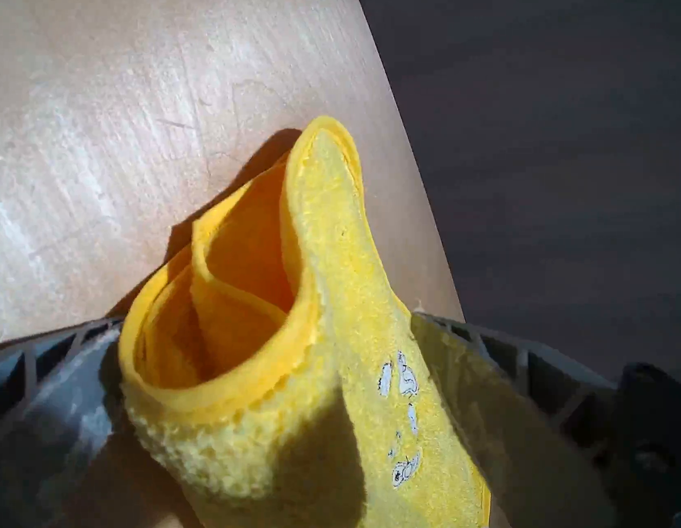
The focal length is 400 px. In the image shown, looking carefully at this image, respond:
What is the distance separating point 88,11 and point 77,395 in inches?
4.43

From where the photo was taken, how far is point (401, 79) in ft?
2.733

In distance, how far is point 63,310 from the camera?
3.72 inches

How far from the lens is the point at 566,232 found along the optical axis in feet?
2.879

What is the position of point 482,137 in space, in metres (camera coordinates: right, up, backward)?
(0.308, 0.263, -0.843)

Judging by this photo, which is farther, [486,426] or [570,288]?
[570,288]

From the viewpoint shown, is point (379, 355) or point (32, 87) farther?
point (379, 355)

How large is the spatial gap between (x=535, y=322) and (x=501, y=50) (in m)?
0.646

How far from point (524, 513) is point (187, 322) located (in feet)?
0.305

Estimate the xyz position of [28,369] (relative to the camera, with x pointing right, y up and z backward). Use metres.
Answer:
(-0.059, -0.022, -0.067)

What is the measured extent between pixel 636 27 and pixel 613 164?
26.4cm

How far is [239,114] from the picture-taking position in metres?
0.161

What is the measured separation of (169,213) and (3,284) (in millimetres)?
55

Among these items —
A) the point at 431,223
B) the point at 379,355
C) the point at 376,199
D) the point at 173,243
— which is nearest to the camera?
the point at 173,243

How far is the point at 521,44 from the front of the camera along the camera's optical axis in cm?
71.7

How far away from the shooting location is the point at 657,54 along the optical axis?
63.5 centimetres

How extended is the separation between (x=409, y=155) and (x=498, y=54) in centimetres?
56.7

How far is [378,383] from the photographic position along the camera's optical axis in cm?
20.3

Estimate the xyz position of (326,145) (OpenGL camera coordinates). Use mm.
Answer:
(-5, 49, -162)

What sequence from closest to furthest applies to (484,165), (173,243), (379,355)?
(173,243) < (379,355) < (484,165)

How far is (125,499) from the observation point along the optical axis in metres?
0.105

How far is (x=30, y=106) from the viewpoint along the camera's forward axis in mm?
87

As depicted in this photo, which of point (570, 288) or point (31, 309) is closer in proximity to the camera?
point (31, 309)
